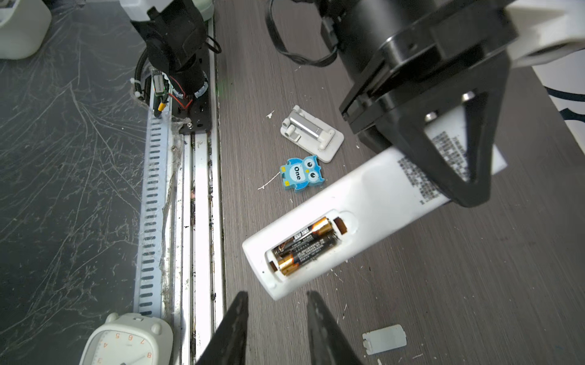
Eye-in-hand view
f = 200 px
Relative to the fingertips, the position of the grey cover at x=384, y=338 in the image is lower.
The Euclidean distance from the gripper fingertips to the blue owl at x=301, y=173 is 26.9 cm.
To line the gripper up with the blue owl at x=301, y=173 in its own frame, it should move 4.1 cm right and 5.5 cm down.
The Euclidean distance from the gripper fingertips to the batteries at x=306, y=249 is 5.6 cm.
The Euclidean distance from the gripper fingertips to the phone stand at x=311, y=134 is 31.4 cm.
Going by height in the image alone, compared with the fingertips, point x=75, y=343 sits lower.
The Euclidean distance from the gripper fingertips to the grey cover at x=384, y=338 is 29.9 cm.
